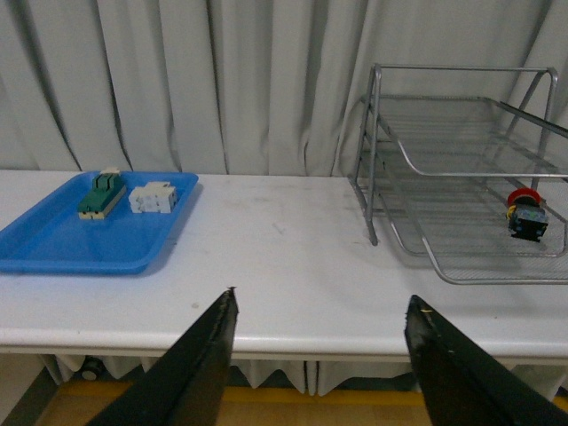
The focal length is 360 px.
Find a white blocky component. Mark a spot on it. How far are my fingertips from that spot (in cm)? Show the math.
Where the fingertips would meet: at (314, 292), depth ≈ 10.2 cm
White blocky component: at (156, 197), depth ≈ 64.5 cm
Ahead = object depth − fingertip depth = 64.5 − 10.2 = 54.3 cm
Right of the fingertips ≈ -24.0 cm
Down from the fingertips ≈ -5.9 cm
Straight-line distance = √(ahead² + right² + down²) = √(54.3² + (-24.0)² + (-5.9)²) = 59.7 cm
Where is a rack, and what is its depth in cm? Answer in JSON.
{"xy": [411, 160], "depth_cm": 45.6}
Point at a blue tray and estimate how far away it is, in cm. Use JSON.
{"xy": [48, 240], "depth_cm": 58.3}
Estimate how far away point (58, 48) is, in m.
0.661
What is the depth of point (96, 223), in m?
0.629
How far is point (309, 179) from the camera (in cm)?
80.3
